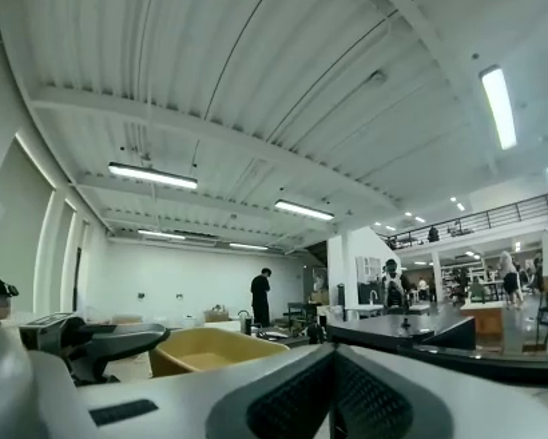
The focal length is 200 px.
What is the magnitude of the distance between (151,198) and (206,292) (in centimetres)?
281.1

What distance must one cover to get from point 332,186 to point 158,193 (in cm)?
283.7

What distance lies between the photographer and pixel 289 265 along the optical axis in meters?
5.769

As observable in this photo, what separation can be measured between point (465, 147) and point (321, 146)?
5.884ft

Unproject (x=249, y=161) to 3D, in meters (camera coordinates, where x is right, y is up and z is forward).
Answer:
(-0.332, 0.748, 2.701)

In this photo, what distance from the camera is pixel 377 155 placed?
227.1 centimetres

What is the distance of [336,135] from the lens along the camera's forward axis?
2078 mm

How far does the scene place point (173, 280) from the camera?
5279mm

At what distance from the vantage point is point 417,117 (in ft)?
5.185

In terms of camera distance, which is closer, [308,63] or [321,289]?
[308,63]

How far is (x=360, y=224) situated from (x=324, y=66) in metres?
3.216

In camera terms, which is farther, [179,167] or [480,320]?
[179,167]

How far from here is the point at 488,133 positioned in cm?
135.0

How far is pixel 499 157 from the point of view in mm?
1597

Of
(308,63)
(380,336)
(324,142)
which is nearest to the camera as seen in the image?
(380,336)

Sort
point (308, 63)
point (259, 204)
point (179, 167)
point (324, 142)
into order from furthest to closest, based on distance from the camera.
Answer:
point (259, 204)
point (179, 167)
point (324, 142)
point (308, 63)

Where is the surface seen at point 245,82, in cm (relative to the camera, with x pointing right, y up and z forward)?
(-29.1, 114.1, 163.1)

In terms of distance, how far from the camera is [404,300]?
230.7 centimetres

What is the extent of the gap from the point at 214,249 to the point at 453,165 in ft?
18.528

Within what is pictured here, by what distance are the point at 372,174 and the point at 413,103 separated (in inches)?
50.79

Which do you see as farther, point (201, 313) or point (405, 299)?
point (201, 313)

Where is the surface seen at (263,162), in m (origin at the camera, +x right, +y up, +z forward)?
(-0.143, 0.734, 2.692)

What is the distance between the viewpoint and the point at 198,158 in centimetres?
268.1
